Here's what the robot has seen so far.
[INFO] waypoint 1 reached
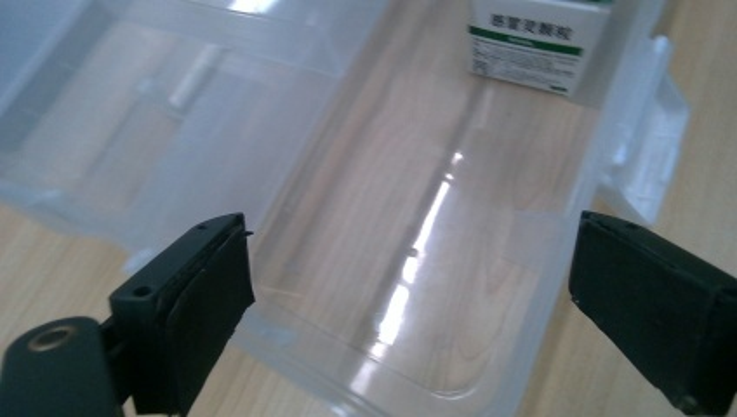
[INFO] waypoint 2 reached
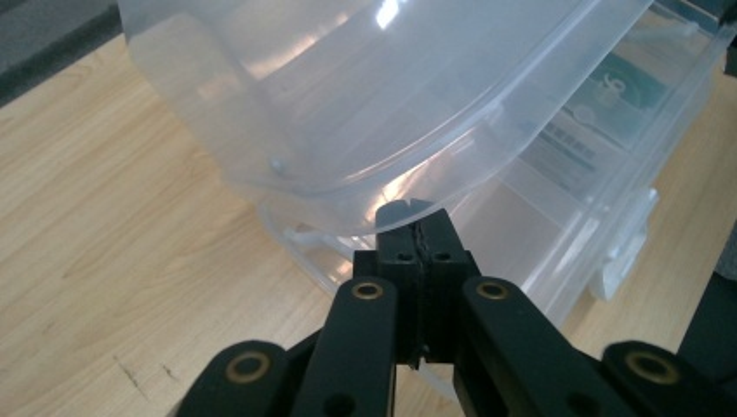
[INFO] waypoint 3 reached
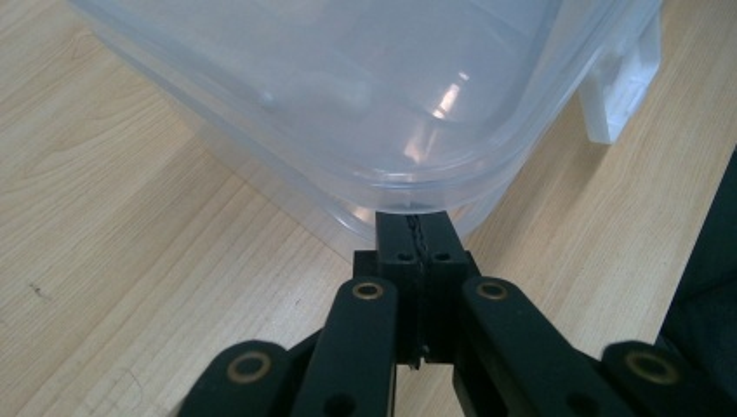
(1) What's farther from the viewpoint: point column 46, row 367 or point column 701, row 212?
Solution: Point column 701, row 212 is further away.
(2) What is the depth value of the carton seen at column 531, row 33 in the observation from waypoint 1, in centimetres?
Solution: The camera is 22.9 cm from the carton seen at column 531, row 33 in the observation from waypoint 1.
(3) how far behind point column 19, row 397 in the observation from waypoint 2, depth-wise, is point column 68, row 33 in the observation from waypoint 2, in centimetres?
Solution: Around 84.8 cm, I think.
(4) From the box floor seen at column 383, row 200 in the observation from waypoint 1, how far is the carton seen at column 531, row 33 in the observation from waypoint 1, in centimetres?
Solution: 14.1 cm
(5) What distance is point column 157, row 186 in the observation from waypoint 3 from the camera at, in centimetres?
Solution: Close to 23.2 cm.
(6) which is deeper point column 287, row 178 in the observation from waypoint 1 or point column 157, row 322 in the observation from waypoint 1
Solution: That's point column 287, row 178 in the observation from waypoint 1.
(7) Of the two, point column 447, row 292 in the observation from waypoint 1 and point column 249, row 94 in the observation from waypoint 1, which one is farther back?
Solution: Point column 249, row 94 in the observation from waypoint 1 is the more distant one.
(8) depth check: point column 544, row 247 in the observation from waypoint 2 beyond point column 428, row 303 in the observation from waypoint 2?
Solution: yes
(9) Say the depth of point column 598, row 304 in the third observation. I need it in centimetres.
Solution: 21.3 cm.
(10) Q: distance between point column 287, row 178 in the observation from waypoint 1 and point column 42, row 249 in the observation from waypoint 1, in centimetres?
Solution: 23.8 cm or so.
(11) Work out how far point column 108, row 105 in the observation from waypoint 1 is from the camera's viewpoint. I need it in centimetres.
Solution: Depth: 37.9 cm.
